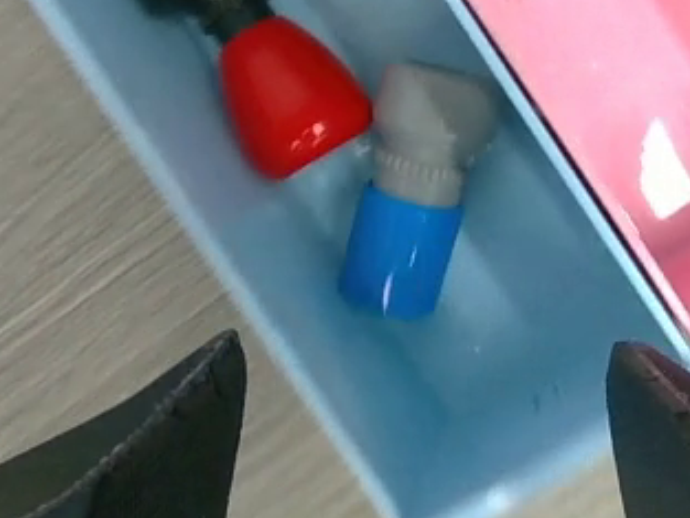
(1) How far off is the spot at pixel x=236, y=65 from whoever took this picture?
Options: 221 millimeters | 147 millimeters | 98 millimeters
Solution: 221 millimeters
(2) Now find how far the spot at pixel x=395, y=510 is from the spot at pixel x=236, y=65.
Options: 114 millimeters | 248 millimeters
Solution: 114 millimeters
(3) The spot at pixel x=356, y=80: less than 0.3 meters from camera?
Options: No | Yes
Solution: Yes
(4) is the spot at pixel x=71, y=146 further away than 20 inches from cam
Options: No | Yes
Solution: No
